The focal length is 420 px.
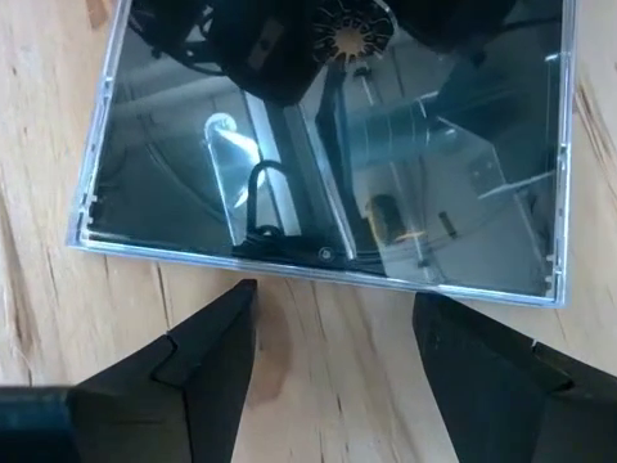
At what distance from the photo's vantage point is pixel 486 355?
0.073 metres

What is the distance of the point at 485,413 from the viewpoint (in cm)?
7.4

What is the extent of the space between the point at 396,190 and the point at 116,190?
73 millimetres

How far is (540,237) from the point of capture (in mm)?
107

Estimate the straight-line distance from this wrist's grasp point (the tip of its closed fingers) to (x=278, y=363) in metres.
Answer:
0.023

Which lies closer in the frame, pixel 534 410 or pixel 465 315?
pixel 534 410

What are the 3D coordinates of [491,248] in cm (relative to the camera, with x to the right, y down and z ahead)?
(4.7, 0.4, 10.7)

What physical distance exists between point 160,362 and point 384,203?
6.7 centimetres

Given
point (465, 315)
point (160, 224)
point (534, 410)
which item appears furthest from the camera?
point (160, 224)

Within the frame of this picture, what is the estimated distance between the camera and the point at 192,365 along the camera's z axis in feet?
0.210

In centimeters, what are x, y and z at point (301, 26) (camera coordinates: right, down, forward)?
(-0.2, -5.6, 11.3)

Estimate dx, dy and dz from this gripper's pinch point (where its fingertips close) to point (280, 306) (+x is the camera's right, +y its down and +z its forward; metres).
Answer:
(-0.017, 0.000, 0.002)

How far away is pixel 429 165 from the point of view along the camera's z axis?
109 millimetres

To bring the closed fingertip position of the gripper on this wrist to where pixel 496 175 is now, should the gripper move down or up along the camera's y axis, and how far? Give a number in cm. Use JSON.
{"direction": "up", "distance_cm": 3.5}

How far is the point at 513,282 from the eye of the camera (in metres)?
0.106

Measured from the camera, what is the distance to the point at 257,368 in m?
0.110

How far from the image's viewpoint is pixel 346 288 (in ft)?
0.371

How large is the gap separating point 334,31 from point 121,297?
0.303 feet

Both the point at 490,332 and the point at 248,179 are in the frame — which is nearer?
the point at 490,332

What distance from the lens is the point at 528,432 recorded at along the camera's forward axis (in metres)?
0.063

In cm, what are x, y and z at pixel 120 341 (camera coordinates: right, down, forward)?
(-5.0, 2.9, 11.0)

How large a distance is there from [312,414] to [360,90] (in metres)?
0.087

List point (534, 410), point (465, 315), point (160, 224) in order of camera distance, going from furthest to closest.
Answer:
point (160, 224) > point (465, 315) > point (534, 410)

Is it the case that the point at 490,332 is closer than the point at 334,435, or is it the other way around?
the point at 490,332

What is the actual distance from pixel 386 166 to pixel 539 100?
0.149 feet

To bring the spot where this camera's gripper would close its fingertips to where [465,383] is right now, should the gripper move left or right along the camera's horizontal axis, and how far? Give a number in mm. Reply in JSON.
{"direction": "right", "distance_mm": 21}

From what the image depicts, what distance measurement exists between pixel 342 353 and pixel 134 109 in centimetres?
8.5
